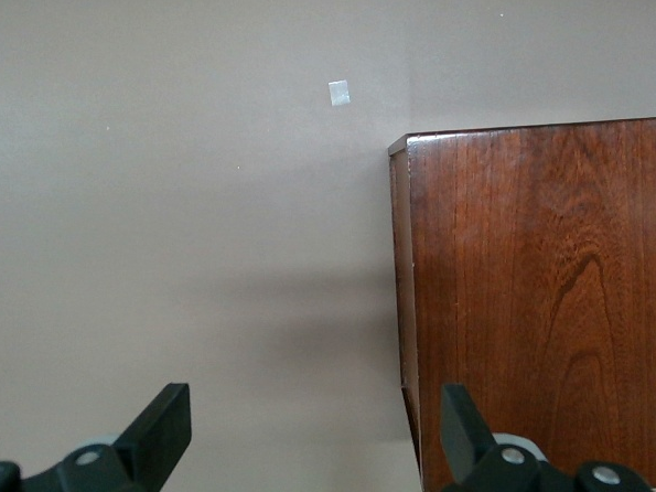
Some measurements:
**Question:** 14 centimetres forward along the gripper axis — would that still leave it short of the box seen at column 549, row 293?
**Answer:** yes

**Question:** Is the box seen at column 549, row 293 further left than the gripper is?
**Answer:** no

